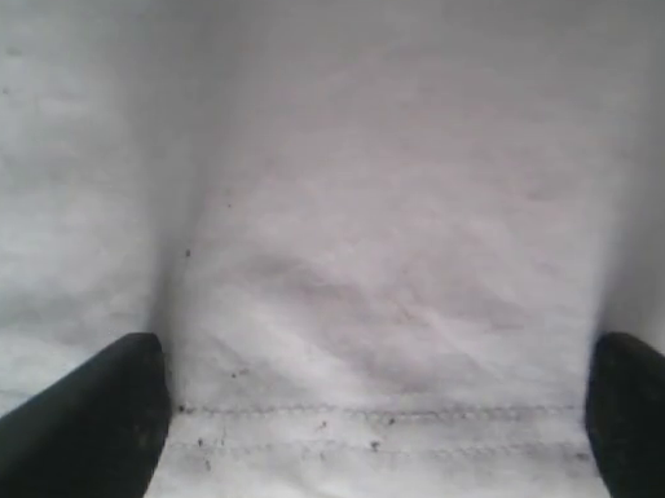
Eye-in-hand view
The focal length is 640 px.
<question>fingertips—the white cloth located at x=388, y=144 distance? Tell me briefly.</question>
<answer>Distance is 0.044 m.</answer>
